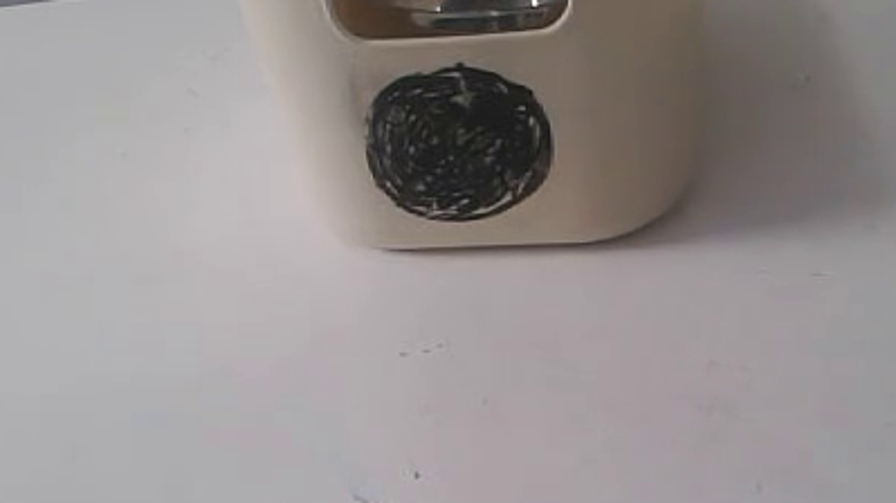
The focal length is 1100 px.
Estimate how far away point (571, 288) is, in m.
0.407
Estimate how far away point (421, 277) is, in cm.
42.4
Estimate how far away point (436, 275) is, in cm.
42.3
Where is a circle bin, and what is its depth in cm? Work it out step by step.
Pixel: (481, 55)
Opposite edges: (261, 51), (701, 51)
Apparent span = 701 - 261 = 440 px
True span: about 15.5 cm
Distance from the camera = focal length * true span / apparent span = 1100 * 15.5 / 440 = 38.8 cm
